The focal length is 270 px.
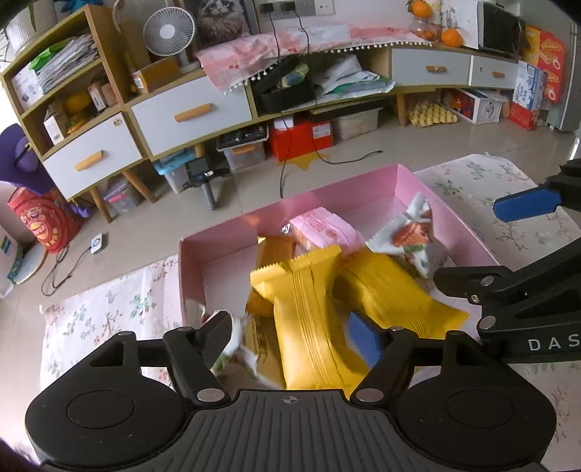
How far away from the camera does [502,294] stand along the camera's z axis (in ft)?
0.267

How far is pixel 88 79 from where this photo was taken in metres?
0.636

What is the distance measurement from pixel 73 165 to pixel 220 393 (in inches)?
39.46

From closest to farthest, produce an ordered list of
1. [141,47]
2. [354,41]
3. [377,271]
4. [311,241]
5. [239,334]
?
[239,334], [377,271], [311,241], [141,47], [354,41]

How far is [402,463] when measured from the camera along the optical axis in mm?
36

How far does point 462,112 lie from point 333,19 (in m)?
0.805

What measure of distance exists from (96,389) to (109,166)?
946 millimetres

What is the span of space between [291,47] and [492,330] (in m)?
0.906

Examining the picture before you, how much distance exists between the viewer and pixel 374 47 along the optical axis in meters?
0.775

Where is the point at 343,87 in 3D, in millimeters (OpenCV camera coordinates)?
(182, -574, 817)

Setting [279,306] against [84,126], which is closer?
[279,306]

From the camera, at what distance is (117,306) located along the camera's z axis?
10.53 inches

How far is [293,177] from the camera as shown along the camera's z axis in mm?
905

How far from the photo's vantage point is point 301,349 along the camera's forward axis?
0.165 m

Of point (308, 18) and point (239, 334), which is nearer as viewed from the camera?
point (239, 334)

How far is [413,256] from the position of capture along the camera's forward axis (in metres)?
0.188

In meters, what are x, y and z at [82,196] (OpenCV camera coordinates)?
(-0.841, -0.219, 0.835)

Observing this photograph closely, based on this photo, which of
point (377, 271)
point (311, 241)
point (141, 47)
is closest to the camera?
point (377, 271)

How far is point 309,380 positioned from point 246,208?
739 millimetres

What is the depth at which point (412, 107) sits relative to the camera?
1065 millimetres

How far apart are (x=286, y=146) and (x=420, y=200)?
2.653 ft

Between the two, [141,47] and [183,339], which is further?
[141,47]

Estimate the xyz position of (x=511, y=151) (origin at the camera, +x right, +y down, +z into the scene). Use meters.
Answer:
(1.023, -0.461, 0.885)
